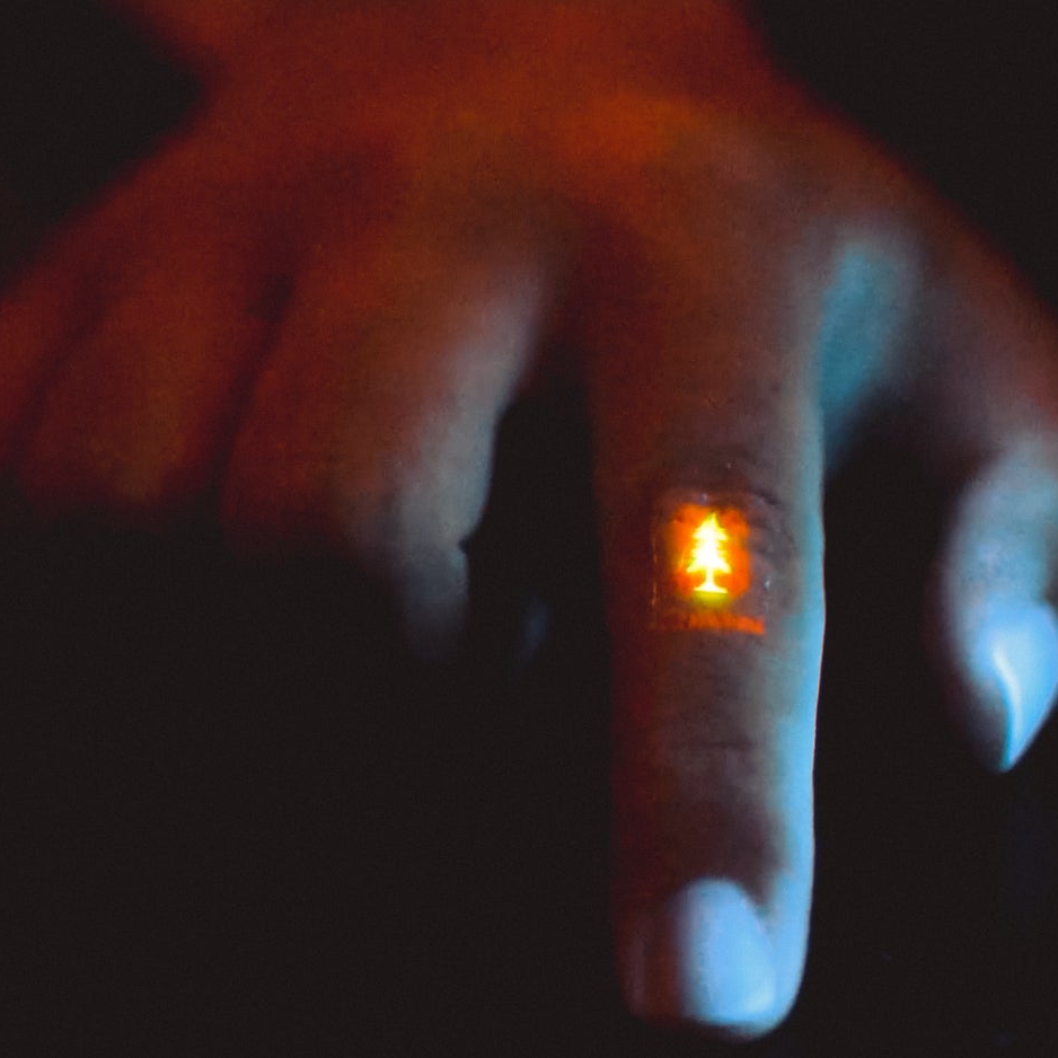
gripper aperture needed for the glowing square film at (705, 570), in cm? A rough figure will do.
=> Approximately 1cm.
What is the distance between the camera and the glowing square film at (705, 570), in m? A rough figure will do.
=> It's roughly 0.12m from the lens.
